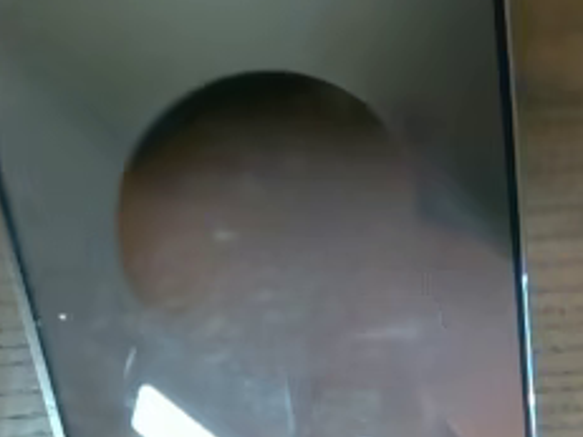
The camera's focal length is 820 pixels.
What's the camera's distance to the spot at [369, 18]? In cm, please.
11.7 centimetres
What's the z-distance of the spot at [311, 213] from the camera? In cm, please.
12.3 centimetres
How far does the spot at [326, 114] lie from the point of view of this shot? In cm, please.
11.9 centimetres
Distance, the spot at [369, 18] to the spot at [326, 114]? In cm, please.
1.5 centimetres
